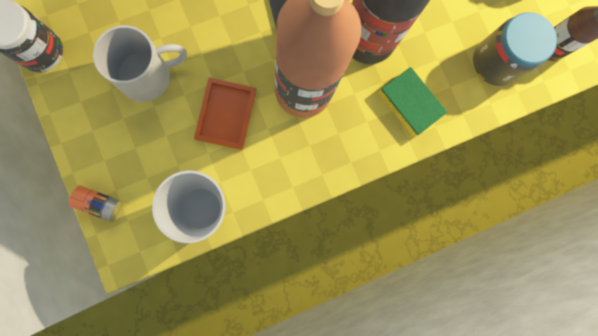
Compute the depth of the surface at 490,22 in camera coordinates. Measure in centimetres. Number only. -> 74.9
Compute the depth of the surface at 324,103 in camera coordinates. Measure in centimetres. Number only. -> 65.9
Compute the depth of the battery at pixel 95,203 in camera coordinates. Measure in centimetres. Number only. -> 65.0
